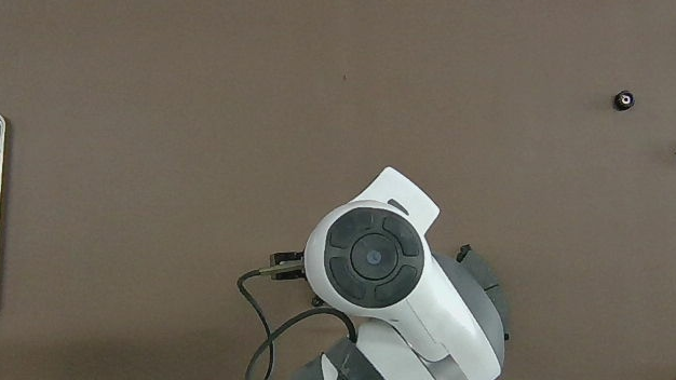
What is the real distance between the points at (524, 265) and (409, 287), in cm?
41.0
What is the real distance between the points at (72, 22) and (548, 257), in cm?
64.3
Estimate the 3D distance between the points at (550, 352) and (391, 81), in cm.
37.2
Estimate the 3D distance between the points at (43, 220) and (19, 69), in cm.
18.8
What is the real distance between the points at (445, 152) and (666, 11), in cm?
33.4
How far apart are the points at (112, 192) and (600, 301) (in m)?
0.593
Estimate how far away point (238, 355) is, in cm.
85.7
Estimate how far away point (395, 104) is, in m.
0.900
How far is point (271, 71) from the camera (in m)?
0.901
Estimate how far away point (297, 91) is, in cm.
89.9
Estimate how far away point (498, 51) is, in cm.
91.2
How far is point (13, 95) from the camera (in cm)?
89.3
